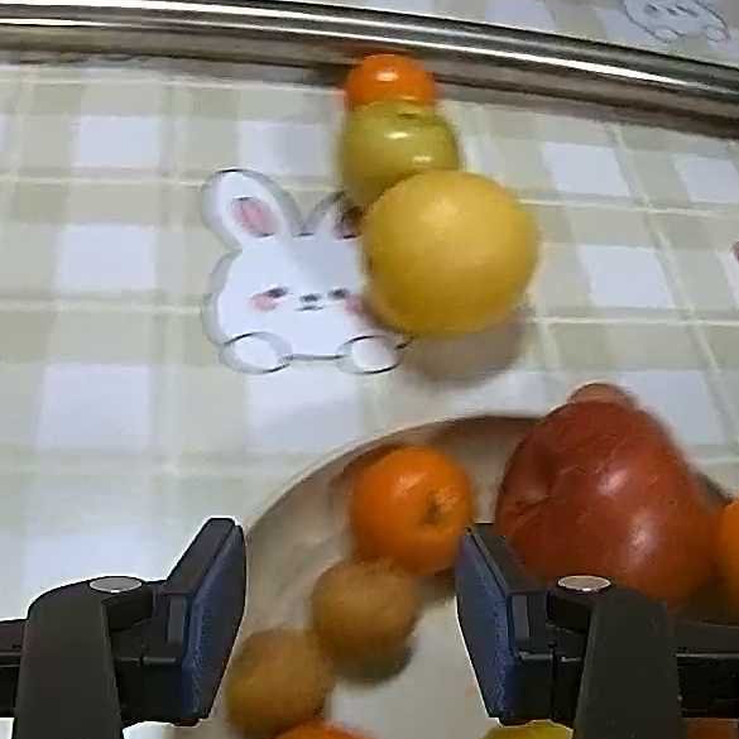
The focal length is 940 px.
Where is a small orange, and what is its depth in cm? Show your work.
Location: (388, 81)
Edges: (344, 84), (432, 77)
Span in pixels = sqrt((432 - 344)^2 + (84 - 77)^2) = 88 px
True span ≈ 3.5 cm
Distance from the camera = focal length * true span / span in pixels = 940 * 3.5 / 88 = 37.4 cm
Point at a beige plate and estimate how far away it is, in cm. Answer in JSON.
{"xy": [282, 521], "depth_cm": 24.3}
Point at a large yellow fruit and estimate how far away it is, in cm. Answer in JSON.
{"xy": [449, 252], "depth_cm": 28.9}
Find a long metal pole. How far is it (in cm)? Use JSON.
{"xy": [489, 47], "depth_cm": 40.2}
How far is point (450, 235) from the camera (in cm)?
28.9
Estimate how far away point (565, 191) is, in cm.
38.6
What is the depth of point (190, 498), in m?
0.268
